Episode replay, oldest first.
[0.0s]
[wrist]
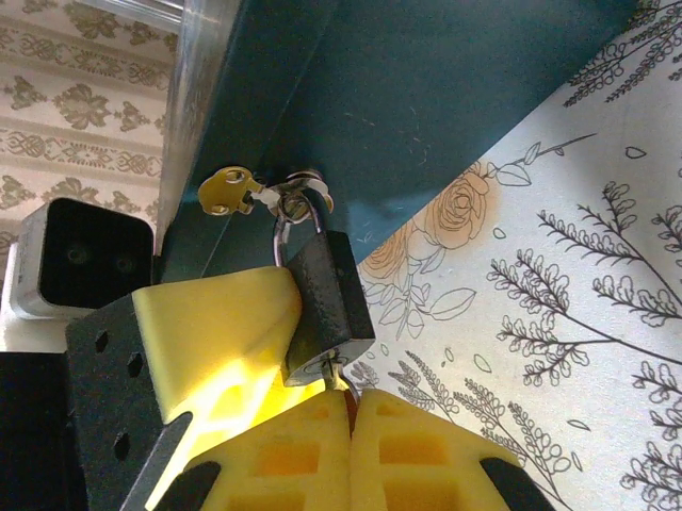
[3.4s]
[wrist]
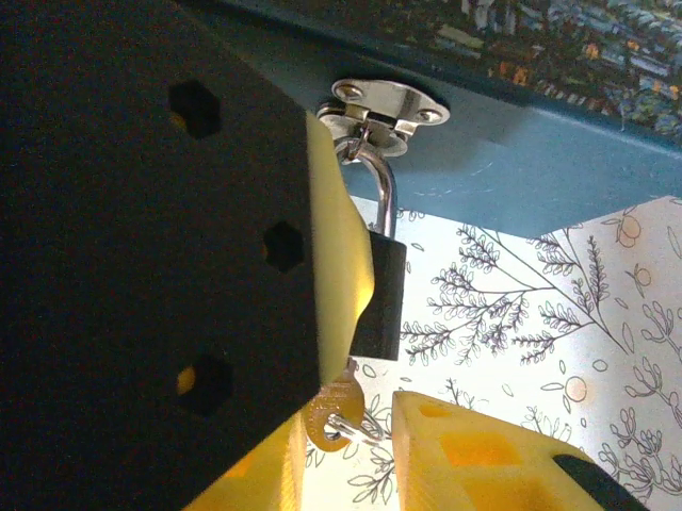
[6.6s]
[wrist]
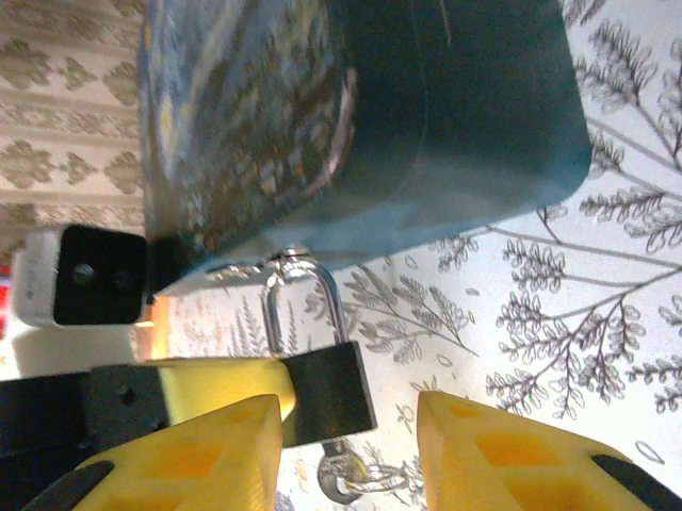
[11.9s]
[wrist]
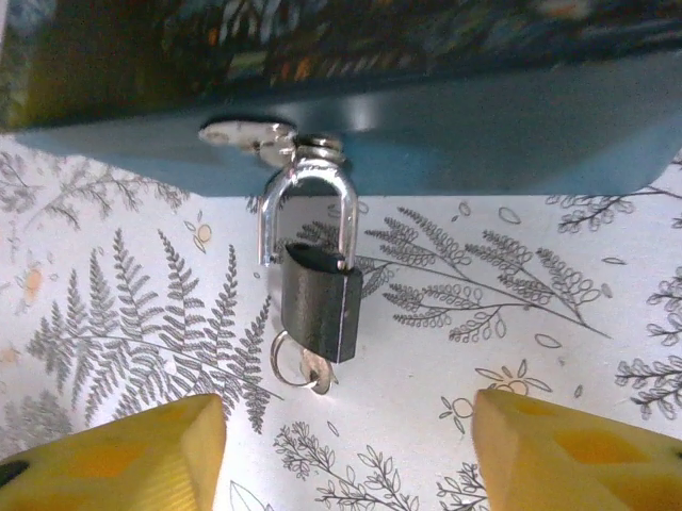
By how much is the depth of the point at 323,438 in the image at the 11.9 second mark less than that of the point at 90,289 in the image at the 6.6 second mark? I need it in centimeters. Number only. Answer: 3.1
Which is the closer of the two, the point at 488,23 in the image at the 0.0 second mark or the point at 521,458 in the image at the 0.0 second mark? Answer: point at 488,23 in the image at the 0.0 second mark
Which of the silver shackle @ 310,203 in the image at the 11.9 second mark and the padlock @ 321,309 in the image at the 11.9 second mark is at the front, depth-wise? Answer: padlock
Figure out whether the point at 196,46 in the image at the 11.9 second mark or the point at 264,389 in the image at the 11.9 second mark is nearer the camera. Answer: point at 196,46 in the image at the 11.9 second mark
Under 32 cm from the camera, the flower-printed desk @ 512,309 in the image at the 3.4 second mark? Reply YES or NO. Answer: YES
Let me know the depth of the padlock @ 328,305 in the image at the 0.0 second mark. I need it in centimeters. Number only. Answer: 9.0
